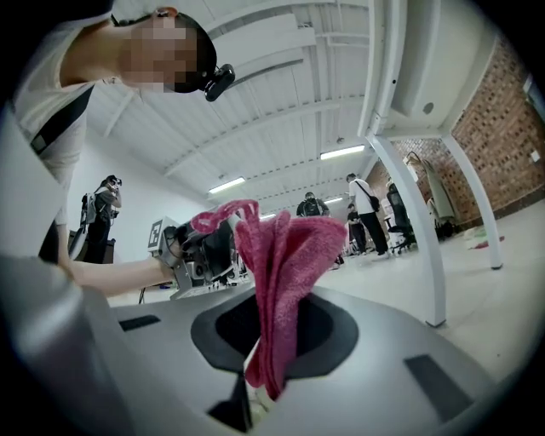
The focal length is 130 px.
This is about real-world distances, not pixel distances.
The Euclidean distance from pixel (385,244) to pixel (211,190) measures 4.308 m.
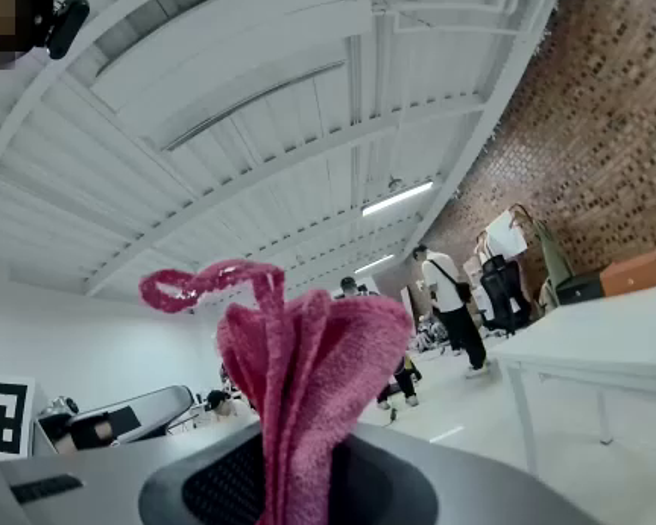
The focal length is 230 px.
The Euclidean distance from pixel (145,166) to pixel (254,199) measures 1.333 m.
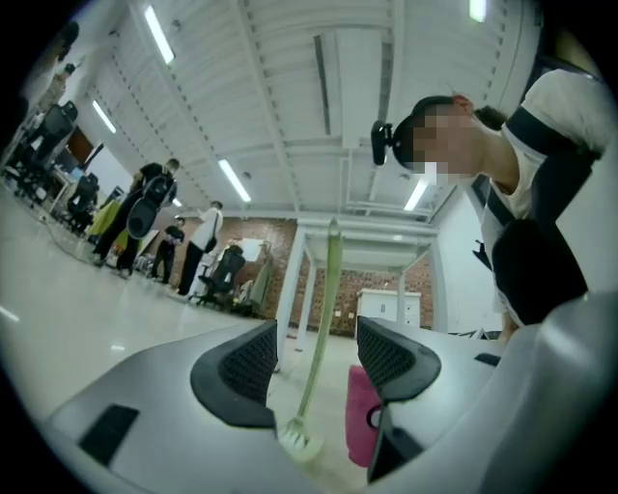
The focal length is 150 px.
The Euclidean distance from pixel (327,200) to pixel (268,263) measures 2.087 m.
